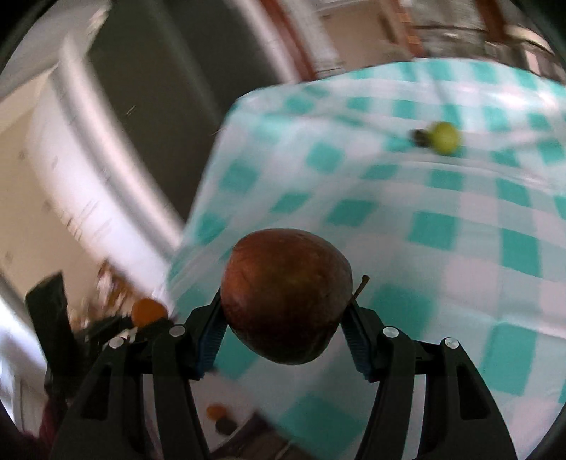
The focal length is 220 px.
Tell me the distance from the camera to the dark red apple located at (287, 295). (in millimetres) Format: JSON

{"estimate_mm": 83}

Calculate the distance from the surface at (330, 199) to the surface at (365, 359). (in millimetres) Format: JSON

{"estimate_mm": 268}

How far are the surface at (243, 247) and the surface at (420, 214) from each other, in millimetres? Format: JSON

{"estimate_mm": 213}

